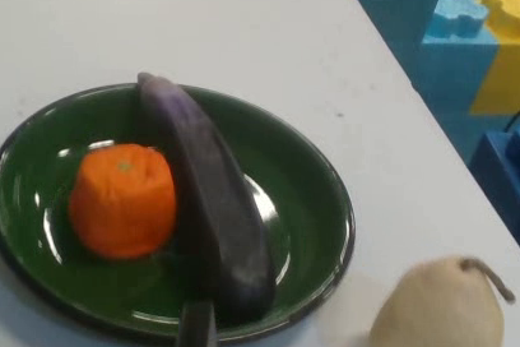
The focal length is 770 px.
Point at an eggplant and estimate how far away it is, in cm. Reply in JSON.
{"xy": [221, 228], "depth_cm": 44.1}
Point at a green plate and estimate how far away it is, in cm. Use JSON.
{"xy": [133, 300], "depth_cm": 44.4}
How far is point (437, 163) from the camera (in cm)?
60.4
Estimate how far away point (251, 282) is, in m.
0.431
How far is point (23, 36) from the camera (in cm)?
61.5
